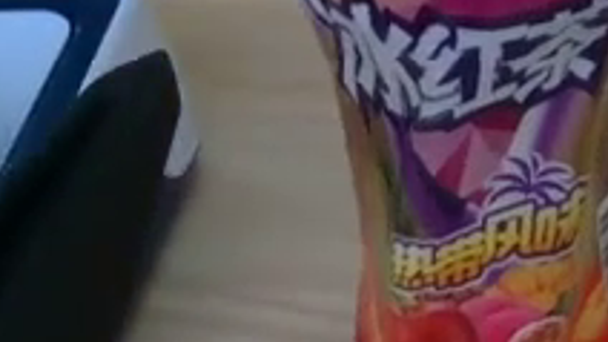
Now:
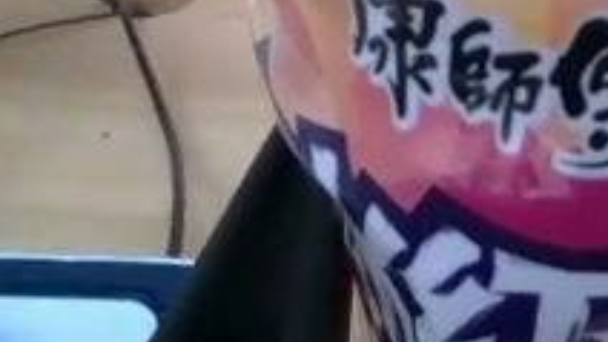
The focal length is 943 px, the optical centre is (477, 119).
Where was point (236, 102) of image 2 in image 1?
out of view
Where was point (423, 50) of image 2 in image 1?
moved
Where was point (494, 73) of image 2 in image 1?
moved
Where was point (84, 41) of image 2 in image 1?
out of view
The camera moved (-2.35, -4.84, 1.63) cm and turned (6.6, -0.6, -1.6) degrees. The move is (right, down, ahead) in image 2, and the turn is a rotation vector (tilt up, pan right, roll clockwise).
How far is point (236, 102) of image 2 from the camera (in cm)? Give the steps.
Match in image 1: out of view, so can't triangulate
Depth ≈ 44.3 cm
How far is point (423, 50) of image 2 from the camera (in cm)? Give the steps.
Match in image 1: it moved, so can't triangulate
Depth ≈ 6.6 cm
